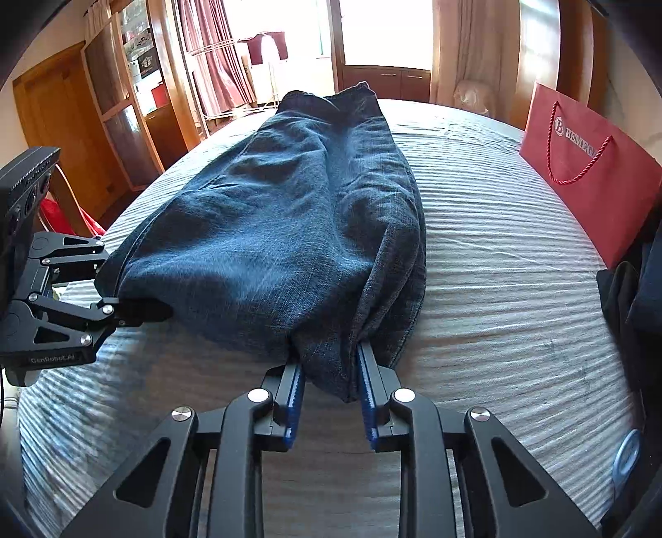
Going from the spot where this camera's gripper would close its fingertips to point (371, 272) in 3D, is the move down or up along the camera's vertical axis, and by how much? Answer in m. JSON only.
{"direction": "up", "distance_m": 0.041}

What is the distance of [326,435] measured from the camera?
118mm

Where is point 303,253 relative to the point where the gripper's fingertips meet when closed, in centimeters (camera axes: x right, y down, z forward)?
(-1.5, -5.1, 1.2)

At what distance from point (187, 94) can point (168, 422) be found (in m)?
2.336

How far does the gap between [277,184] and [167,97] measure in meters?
2.069

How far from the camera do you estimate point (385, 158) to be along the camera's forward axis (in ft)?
0.681

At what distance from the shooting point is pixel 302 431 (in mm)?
121

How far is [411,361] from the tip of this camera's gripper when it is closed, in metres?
0.050

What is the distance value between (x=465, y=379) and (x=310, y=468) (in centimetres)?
10.1

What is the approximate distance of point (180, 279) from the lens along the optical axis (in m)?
0.136

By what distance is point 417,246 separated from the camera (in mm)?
144

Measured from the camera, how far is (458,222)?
0.216 metres

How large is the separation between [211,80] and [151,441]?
3558mm

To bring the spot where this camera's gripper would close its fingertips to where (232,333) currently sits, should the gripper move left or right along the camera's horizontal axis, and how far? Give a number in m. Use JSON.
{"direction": "left", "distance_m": 0.053}

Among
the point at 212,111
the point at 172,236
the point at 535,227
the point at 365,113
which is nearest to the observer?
the point at 172,236

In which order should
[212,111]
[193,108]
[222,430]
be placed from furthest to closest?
1. [212,111]
2. [193,108]
3. [222,430]

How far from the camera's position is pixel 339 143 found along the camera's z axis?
26.6cm

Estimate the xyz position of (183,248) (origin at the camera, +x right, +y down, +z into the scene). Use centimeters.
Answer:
(-10.6, -2.3, 16.5)

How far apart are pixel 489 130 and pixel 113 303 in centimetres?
67.9

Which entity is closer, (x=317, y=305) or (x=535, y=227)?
(x=317, y=305)

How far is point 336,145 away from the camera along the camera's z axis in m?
0.262

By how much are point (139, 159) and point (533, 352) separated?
2.494 m

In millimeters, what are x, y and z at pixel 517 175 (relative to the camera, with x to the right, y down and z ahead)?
(281, -157, 280)

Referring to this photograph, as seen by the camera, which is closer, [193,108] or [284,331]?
[284,331]

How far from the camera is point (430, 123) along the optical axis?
1.355 feet

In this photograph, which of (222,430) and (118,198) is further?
(118,198)

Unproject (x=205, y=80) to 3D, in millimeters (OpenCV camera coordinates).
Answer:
(-1475, -2405, 2086)
